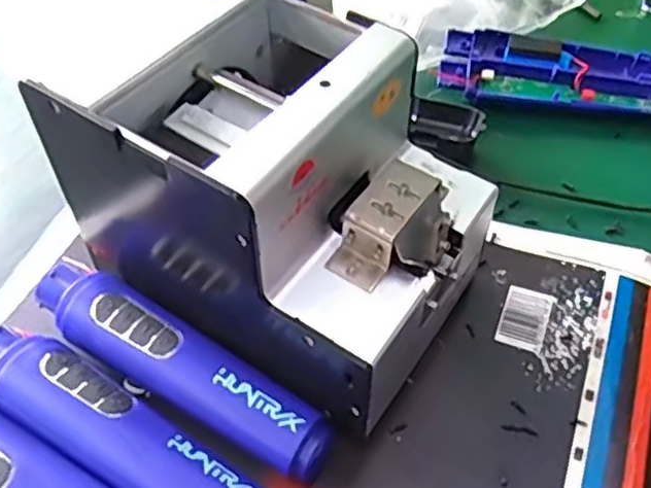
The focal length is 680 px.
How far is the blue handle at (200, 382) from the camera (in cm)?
33.9
